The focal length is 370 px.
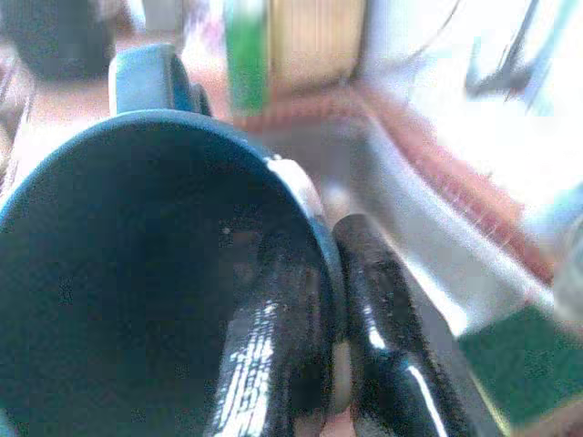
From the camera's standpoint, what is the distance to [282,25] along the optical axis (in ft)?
1.711

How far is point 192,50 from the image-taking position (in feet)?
2.238

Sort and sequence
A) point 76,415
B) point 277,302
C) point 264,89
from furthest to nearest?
point 264,89 > point 76,415 > point 277,302

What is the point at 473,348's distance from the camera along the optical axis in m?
0.260

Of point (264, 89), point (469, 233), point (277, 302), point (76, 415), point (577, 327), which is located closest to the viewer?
point (277, 302)

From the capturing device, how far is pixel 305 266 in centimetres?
6.1

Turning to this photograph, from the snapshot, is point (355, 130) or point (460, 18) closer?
point (460, 18)

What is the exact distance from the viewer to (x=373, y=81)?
2.015ft

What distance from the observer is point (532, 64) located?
0.375 metres

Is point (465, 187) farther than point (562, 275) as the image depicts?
Yes

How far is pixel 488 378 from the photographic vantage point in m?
0.245

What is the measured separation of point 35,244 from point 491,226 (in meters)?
0.408

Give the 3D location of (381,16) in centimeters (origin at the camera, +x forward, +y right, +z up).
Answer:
(57.4, 13.9, 31.0)

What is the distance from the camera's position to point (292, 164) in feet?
0.225

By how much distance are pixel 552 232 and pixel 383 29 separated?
1.311ft

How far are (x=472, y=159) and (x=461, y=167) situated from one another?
2.7 cm

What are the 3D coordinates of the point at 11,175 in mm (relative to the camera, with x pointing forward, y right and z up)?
(410, -318, 43)

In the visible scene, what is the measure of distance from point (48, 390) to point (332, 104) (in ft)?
1.777

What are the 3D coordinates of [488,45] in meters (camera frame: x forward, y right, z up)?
(0.354, 0.190, 0.163)

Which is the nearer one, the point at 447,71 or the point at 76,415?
the point at 76,415

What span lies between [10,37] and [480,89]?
2.265 ft

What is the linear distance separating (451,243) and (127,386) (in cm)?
39.8

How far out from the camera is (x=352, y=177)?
585 mm
